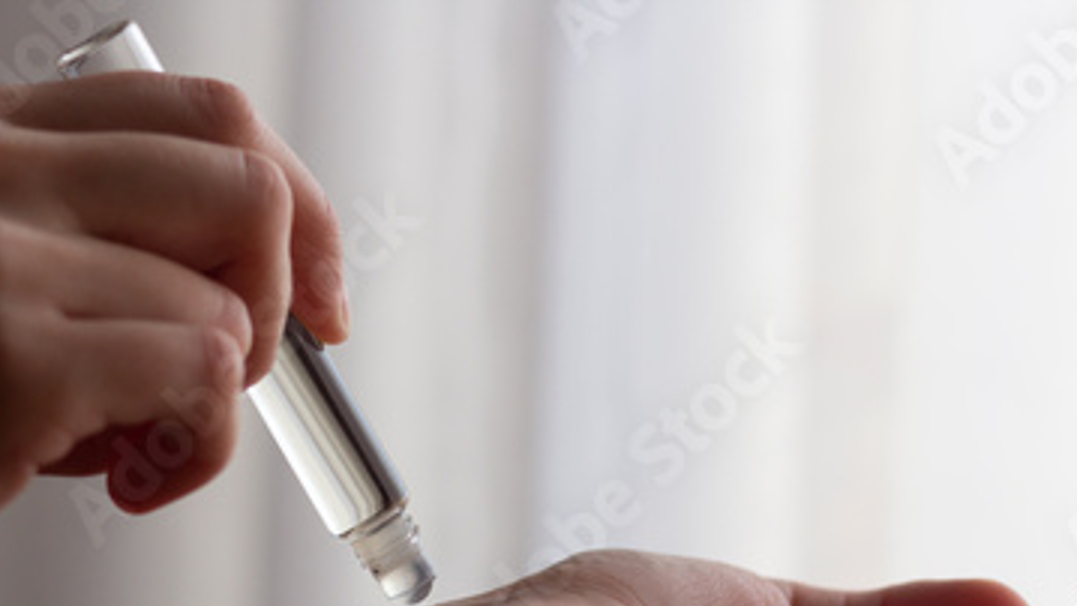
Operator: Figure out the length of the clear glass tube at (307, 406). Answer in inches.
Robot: Best guess, 4.7 in.
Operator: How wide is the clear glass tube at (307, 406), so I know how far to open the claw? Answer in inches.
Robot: Maybe 0.6 in.
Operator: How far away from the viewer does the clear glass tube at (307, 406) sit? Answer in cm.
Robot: Estimated at 45.2 cm.
